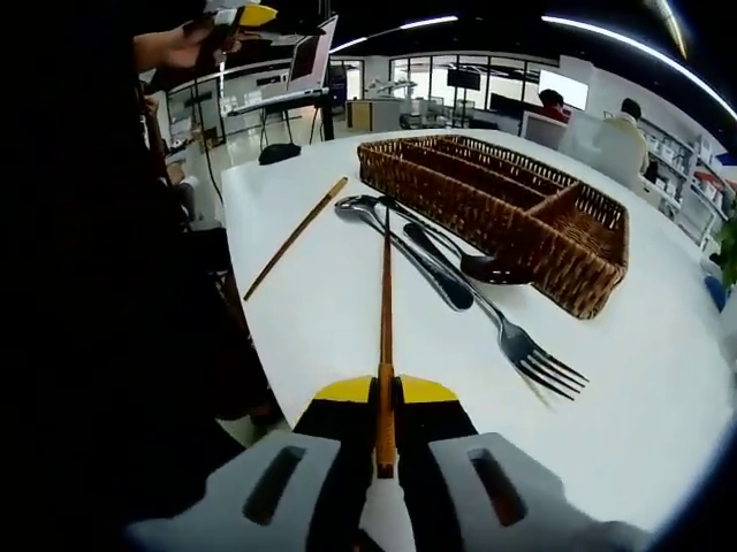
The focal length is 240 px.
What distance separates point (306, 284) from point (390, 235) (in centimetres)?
9.3

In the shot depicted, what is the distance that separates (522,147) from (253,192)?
2.765ft

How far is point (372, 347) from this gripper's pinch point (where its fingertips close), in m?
0.021

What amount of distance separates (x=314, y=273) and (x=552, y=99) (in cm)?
250.1

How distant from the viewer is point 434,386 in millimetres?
95

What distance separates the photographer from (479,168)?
10.41 inches

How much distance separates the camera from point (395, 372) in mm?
124

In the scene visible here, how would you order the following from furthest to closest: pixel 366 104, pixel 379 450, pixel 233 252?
pixel 366 104, pixel 233 252, pixel 379 450

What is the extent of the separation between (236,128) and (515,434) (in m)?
7.371

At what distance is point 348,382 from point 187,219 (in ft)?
3.271

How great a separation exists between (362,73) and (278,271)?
7013mm

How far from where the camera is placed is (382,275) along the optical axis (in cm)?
18.2

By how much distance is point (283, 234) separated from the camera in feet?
0.766

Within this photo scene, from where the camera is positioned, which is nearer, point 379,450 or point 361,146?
point 379,450

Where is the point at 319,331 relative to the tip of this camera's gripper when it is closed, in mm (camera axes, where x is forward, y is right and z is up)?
(17, -50, 16)

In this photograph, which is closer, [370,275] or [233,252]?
[370,275]

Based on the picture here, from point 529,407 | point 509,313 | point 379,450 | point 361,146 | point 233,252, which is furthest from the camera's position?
point 361,146

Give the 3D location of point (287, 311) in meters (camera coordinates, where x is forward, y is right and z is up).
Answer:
(0.156, -0.065, -0.030)

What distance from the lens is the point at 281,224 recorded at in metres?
0.247

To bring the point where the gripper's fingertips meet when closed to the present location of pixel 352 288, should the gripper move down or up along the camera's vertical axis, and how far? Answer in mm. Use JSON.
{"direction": "up", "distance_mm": 41}

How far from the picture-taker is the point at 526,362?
12.4cm

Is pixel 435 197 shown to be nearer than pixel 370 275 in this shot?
No

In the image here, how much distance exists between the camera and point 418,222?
0.245m

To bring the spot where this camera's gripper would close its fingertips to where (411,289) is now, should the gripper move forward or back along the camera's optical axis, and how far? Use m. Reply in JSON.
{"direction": "forward", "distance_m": 0.048}

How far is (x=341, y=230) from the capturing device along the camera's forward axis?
23.6cm

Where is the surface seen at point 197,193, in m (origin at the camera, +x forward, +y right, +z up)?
(0.705, -0.709, 0.286)

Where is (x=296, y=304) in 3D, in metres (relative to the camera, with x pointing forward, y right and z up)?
(0.162, -0.060, -0.025)
